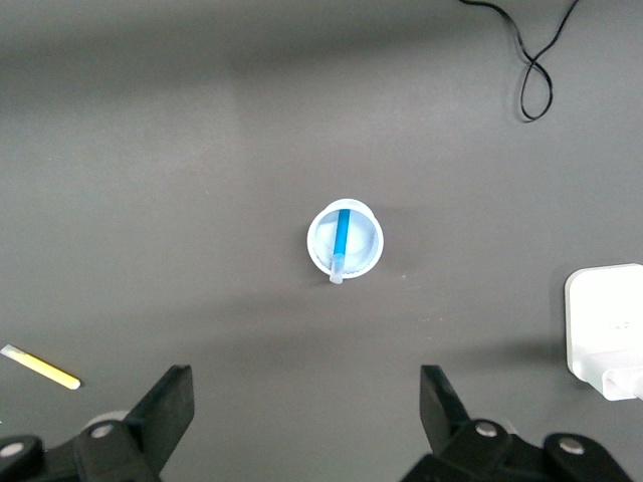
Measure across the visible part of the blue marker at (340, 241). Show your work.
True size ≈ 9.3 cm
Endpoints: (335, 283), (344, 209)
Size in pixels = sqrt((344 - 335)^2 + (283 - 209)^2) = 75 px
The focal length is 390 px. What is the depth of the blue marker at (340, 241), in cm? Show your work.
Distance from the camera = focal length * true size / size in pixels = 390 * 9.3 / 75 = 48.4 cm
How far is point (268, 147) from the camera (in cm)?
54.8
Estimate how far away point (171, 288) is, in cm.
59.5
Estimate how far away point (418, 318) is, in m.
0.581
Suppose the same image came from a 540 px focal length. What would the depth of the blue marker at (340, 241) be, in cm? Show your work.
Distance from the camera = focal length * true size / size in pixels = 540 * 9.3 / 75 = 67.0 cm
